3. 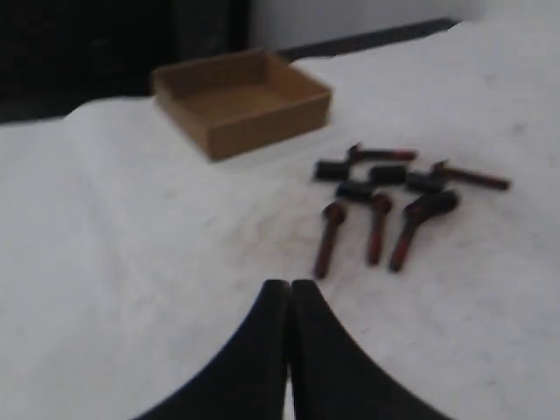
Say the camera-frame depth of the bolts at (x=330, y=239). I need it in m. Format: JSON {"result_m": 0.371}
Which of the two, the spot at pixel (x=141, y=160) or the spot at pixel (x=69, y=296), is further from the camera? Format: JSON {"result": "spot at pixel (x=141, y=160)"}
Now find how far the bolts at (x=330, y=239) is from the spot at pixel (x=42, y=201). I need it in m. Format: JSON {"result_m": 0.279}
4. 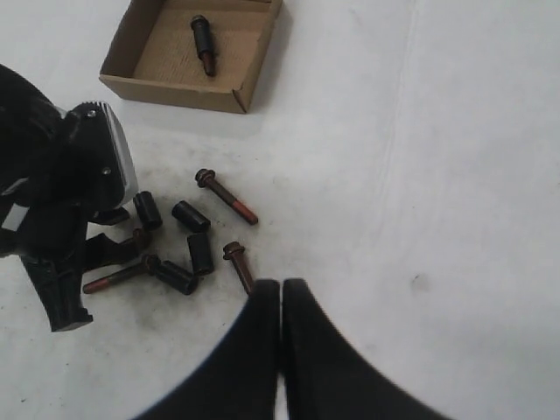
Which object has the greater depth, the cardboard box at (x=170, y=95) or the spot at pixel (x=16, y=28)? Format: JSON {"result": "spot at pixel (x=16, y=28)"}
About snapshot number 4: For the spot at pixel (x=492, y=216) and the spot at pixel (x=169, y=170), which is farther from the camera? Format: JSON {"result": "spot at pixel (x=169, y=170)"}
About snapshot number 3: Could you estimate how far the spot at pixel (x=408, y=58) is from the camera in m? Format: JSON {"result_m": 0.850}
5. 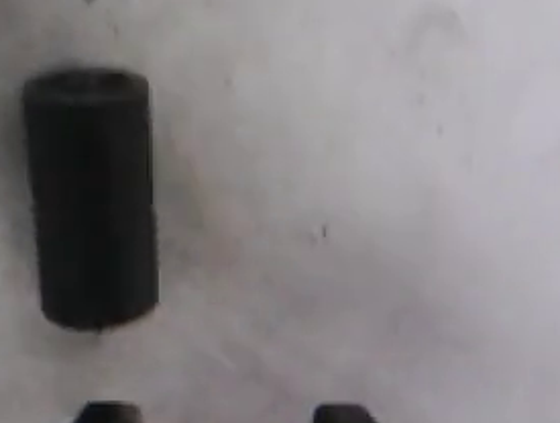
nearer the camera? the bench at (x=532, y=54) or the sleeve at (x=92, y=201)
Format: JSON {"result": "sleeve"}
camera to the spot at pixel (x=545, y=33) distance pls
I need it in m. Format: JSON {"result_m": 0.193}
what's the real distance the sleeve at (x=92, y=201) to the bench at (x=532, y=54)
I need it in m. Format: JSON {"result_m": 0.096}
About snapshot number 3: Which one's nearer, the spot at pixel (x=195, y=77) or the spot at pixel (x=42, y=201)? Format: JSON {"result": "spot at pixel (x=42, y=201)"}
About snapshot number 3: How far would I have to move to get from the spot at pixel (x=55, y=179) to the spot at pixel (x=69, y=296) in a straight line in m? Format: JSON {"result_m": 0.175}
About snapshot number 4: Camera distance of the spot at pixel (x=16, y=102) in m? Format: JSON {"result_m": 0.235}
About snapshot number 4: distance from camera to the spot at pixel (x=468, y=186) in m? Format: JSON {"result_m": 0.361}
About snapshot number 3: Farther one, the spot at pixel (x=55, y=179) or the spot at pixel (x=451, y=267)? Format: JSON {"result": "spot at pixel (x=55, y=179)"}
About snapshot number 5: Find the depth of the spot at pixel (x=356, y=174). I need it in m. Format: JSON {"result_m": 0.180}
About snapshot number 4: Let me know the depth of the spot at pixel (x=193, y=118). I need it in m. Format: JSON {"result_m": 0.448}
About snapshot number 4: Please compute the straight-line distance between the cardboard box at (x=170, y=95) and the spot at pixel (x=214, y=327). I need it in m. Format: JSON {"result_m": 0.230}
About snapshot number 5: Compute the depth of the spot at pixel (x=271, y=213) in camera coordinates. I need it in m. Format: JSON {"result_m": 0.172}
